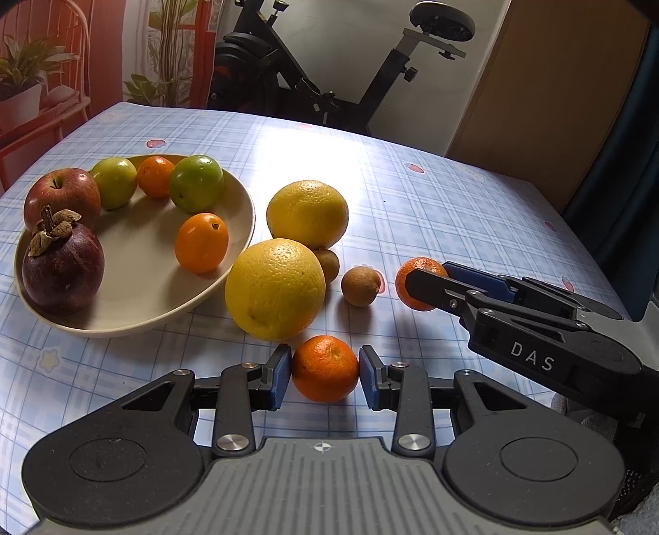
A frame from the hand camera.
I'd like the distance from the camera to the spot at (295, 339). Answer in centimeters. 18.7cm, roughly.
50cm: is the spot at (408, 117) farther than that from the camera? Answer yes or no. Yes.
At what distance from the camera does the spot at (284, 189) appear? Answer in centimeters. I'd estimate 20.5cm.
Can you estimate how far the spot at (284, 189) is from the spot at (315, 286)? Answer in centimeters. They're about 8.4cm apart.
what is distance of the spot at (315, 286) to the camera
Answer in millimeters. Depth: 157mm.
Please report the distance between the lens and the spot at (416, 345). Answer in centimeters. Depth: 20.3cm.
